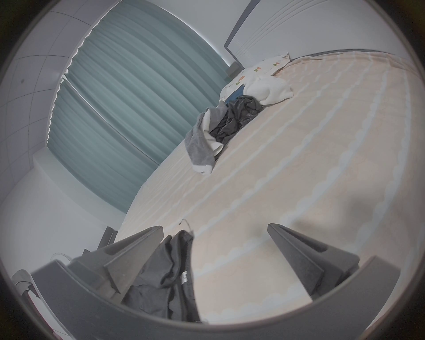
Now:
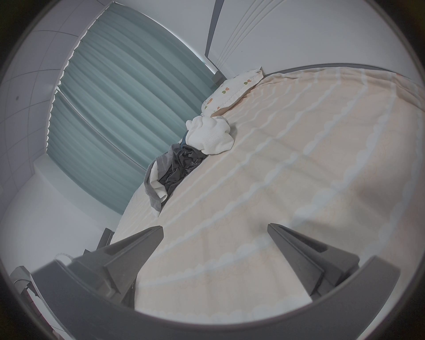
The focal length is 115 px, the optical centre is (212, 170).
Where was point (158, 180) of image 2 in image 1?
[209, 131]
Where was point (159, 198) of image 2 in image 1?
[212, 150]
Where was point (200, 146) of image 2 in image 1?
[263, 93]
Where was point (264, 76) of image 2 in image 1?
[291, 60]
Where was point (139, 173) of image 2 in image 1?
[147, 167]
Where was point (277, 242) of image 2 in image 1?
on the gripper
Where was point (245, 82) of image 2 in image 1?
[274, 64]
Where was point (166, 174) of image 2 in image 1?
[217, 127]
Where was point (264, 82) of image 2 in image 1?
[292, 64]
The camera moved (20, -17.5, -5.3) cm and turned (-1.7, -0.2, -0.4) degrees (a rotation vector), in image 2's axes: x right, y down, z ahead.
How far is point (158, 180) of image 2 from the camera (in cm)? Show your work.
Match in image 1: (209, 131)
Lens distortion: small
With the camera's turn undone = (209, 131) rotated by (1.7, 0.2, 0.4) degrees = (210, 127)
Disparity in y = 127 − 180 = -53 px
Pixels from centre = 127 − 170 = -43 px
Depth = (focal length × move down − pixels from centre × move ahead) / disparity = (115 × (-17.5) − (-43) × (-5.3)) / (-53) = (-2012.5 − 227.9) / (-53) = -2240.4 / (-53) = 42.3 cm
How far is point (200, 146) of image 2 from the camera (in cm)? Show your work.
Match in image 1: (263, 93)
Lens distortion: too large to triangulate
Depth by eye ≈ 35.4 cm
